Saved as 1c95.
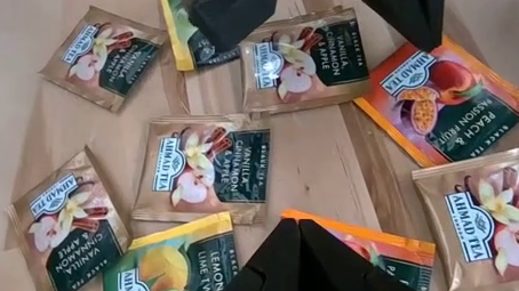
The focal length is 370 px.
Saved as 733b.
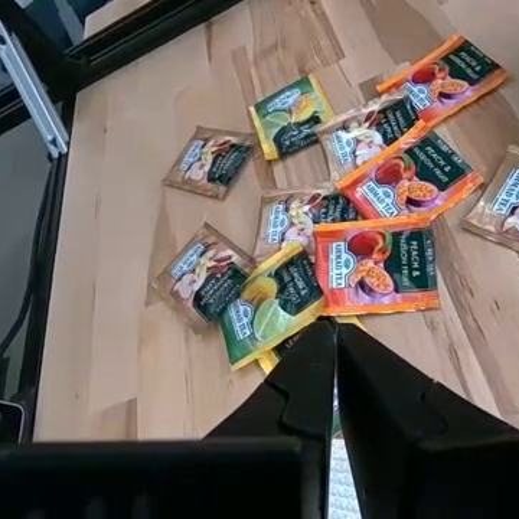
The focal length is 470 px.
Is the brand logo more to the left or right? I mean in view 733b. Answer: Right
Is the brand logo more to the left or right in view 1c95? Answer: Right
